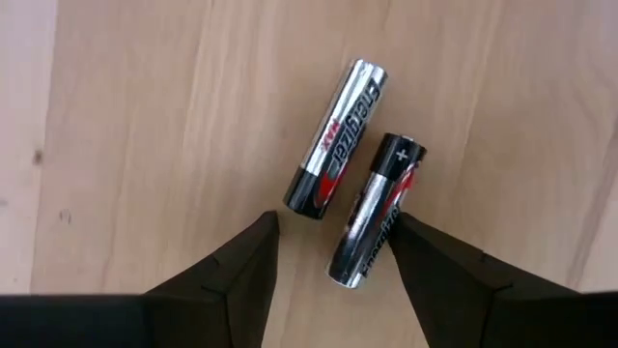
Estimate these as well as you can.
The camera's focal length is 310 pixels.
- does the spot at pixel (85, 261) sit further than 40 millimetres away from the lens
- Yes.
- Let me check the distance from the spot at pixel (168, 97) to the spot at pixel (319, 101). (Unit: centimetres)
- About 4.2 centimetres.
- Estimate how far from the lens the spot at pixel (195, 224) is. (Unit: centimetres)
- About 9.5 centimetres.
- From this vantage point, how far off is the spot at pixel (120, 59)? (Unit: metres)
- About 0.086 metres.
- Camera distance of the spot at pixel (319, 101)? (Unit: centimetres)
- About 8.8 centimetres.
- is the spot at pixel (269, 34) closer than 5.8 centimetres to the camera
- No.
